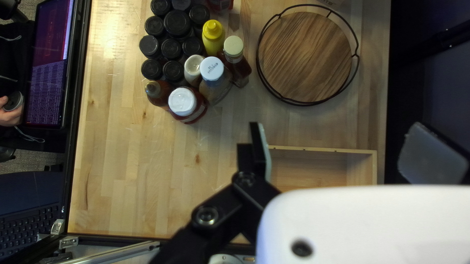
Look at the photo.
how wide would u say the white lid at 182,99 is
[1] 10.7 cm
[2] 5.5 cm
2
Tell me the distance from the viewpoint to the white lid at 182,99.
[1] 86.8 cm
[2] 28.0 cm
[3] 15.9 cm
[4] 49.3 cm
4
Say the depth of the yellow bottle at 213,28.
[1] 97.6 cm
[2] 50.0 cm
2
